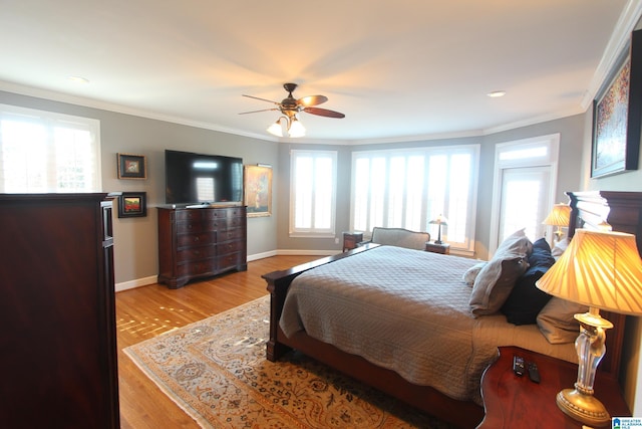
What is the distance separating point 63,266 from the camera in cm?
116

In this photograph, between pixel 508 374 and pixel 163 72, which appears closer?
pixel 508 374

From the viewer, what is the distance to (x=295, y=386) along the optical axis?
223cm

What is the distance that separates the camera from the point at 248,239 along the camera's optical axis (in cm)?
581

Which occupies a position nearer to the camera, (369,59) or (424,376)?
(424,376)

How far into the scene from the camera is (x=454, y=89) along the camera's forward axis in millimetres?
2982

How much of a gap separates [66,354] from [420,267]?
2625 millimetres

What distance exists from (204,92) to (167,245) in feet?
7.52

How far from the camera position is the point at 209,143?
4988mm

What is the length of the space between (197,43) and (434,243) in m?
4.21

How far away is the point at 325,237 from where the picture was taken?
21.1 ft

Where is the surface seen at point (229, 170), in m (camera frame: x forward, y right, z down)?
(5.07, -1.62, -0.78)

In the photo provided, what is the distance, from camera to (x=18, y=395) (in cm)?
107

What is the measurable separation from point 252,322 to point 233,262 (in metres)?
1.96

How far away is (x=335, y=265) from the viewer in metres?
2.83

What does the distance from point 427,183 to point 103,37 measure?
198 inches

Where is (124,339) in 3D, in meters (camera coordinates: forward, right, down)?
(2.84, -1.94, 1.23)

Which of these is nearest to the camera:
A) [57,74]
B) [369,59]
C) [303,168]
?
[369,59]

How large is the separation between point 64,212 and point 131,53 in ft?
5.87

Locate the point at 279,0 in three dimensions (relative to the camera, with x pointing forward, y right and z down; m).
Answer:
(1.63, -0.24, -1.21)

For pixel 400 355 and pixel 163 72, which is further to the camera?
pixel 163 72

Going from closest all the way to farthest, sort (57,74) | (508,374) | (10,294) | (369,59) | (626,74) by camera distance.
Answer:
(10,294), (508,374), (626,74), (369,59), (57,74)

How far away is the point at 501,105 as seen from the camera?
352cm
